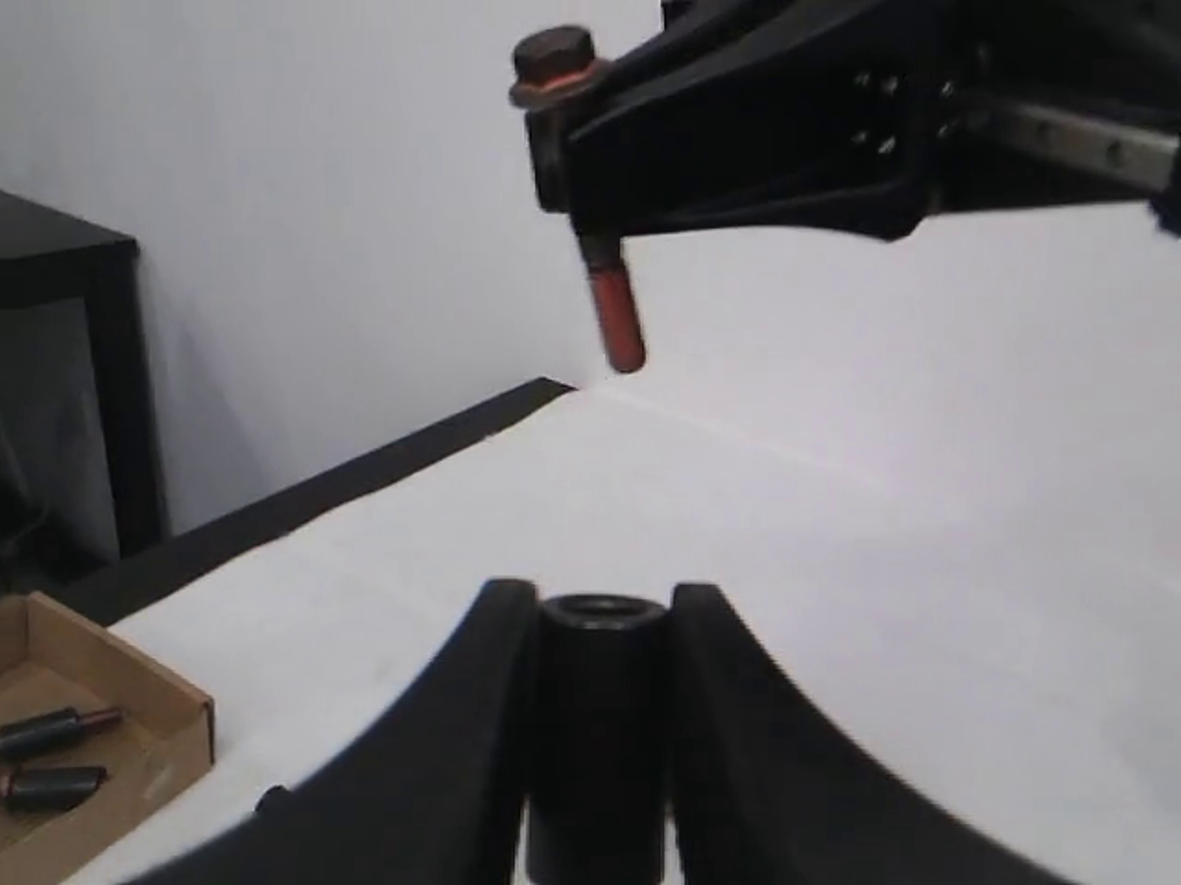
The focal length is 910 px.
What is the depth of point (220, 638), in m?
0.554
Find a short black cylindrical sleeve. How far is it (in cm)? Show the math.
Position in the image: (600, 736)
Opposite edges: (534, 737), (667, 743)
Apparent size = sqrt((667 - 534)^2 + (743 - 737)^2) = 133 px
True size ≈ 1.5 cm
Depth = focal length * true size / apparent size = 910 * 1.5 / 133 = 10.3 cm
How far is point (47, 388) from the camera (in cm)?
160.2
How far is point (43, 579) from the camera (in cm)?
172.7
